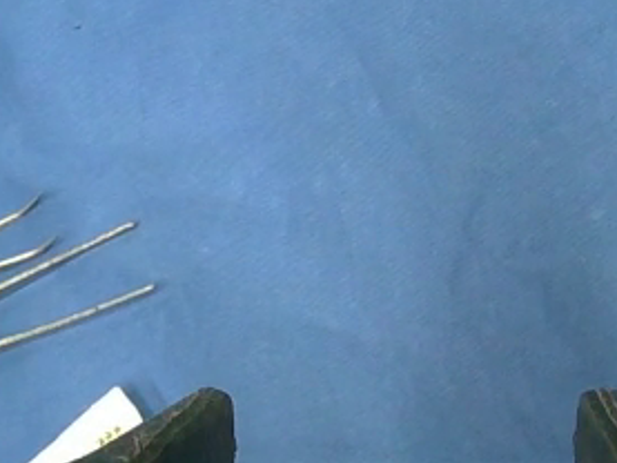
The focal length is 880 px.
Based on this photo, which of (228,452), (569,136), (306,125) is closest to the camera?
(228,452)

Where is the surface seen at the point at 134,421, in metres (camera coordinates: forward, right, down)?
(0.252, -0.048, 0.054)

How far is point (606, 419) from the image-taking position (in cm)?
11.8

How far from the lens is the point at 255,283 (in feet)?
0.832

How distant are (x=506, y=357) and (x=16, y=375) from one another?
0.145m

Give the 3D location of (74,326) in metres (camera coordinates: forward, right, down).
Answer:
(0.268, -0.067, 0.028)

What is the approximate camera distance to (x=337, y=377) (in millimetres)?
243

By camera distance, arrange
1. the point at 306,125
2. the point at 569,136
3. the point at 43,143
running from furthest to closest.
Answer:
the point at 43,143
the point at 306,125
the point at 569,136

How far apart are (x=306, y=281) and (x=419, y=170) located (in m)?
0.044

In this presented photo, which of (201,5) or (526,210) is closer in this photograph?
(526,210)

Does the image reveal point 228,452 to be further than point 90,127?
No

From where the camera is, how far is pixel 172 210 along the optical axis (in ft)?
0.865

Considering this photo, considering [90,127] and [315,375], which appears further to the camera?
[90,127]

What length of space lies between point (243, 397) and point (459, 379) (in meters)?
0.062

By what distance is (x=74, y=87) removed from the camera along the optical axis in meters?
0.278

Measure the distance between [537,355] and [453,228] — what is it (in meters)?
0.042

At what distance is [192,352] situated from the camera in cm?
25.7

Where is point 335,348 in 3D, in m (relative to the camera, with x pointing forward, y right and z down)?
(0.245, 0.008, 0.033)

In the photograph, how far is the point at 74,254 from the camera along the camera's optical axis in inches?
10.67

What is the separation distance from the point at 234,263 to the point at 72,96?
0.072m

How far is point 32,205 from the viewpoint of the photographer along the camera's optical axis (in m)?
0.277

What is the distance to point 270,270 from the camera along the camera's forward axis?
0.253 meters

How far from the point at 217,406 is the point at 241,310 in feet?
0.379
